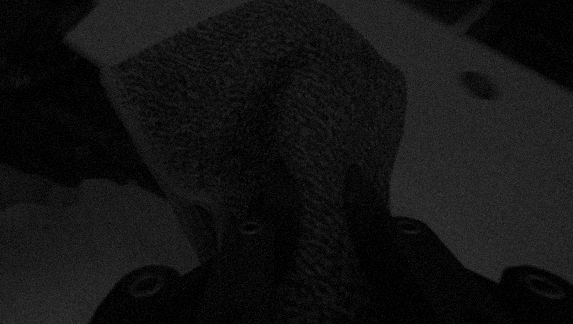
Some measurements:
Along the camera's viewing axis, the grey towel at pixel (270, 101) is 3.9 inches out.
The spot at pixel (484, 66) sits 15.3 inches from the camera.
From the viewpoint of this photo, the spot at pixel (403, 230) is 2.8 inches away.
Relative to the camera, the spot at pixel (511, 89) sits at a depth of 14.7 inches.
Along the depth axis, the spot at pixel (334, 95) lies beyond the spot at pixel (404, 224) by 0.9 inches.
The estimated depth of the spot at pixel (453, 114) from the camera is 13.2 inches.
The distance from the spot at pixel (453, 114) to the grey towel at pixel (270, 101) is 12.2 inches.
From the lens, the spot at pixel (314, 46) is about 4.1 inches away.
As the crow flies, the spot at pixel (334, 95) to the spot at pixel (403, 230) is 1.9 inches.
